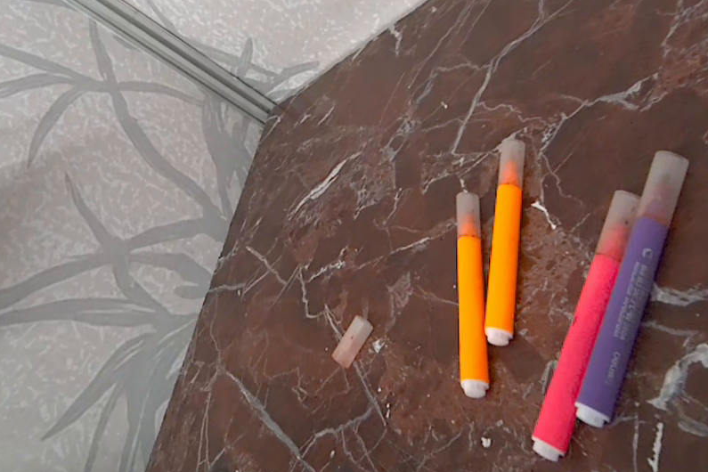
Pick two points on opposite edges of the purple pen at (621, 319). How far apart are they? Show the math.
Real size ≈ 13.4 cm
Endpoints: (589, 425), (672, 153)
Apparent size = √((672 − 589)² + (425 − 153)²) = 284 px
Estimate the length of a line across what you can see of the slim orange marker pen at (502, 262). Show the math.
Real size ≈ 13.5 cm
Endpoints: (497, 345), (512, 137)
Apparent size = √((512 − 497)² + (345 − 137)²) = 209 px
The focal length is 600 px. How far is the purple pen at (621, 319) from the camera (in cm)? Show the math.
Depth = focal length × real size / apparent size = 600 × 13.4 / 284 = 28.3 cm
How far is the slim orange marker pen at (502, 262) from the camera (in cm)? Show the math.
Depth = focal length × real size / apparent size = 600 × 13.5 / 209 = 38.8 cm
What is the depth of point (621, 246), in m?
0.309
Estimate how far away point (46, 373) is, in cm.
73.1
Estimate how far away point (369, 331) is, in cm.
46.6
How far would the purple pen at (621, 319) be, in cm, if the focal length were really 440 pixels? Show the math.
Depth = focal length × real size / apparent size = 440 × 13.4 / 284 = 20.8 cm
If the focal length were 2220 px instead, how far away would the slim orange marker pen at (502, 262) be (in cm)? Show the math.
Depth = focal length × real size / apparent size = 2220 × 13.5 / 209 = 143.4 cm
